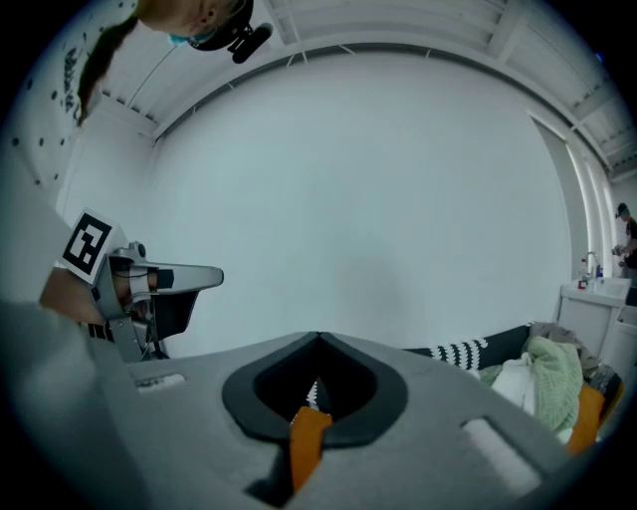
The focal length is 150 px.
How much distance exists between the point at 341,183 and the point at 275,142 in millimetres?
487

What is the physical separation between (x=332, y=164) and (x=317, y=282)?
0.549 m

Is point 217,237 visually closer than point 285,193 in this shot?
No

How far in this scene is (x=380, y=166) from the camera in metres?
0.594

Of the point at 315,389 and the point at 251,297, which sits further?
the point at 251,297

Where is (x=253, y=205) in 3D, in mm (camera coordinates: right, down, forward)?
(-351, -269, 728)

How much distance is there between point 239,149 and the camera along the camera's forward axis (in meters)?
0.777

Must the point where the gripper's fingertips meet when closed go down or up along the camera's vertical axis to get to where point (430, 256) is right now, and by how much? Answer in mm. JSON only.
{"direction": "up", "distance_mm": 55}

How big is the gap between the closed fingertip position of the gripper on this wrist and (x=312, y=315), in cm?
56.9

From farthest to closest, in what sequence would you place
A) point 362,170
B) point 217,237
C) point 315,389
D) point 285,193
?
point 217,237, point 285,193, point 362,170, point 315,389

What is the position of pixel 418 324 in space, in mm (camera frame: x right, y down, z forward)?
(411, 282, 535)

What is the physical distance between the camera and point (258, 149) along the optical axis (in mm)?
743

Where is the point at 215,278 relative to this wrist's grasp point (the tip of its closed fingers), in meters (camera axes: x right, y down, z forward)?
(-0.122, -0.027, 0.056)

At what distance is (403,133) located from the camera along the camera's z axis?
0.568 meters

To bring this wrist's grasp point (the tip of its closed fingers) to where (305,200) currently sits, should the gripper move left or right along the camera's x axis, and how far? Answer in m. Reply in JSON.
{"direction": "left", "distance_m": 0.063}

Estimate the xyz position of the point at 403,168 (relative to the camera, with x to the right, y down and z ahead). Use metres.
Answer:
(0.374, -0.396, 0.570)

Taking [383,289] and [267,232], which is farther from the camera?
[267,232]

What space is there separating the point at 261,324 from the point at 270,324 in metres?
0.054

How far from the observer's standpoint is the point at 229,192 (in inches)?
30.40

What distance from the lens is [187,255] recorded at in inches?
33.21

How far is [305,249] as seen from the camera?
657 millimetres

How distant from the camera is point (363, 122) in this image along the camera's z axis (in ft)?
2.015

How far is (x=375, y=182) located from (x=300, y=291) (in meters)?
0.584

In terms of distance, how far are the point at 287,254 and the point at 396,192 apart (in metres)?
0.555

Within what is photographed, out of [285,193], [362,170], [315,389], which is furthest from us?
[285,193]

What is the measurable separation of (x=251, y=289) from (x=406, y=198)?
836mm

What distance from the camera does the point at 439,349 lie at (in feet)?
1.549
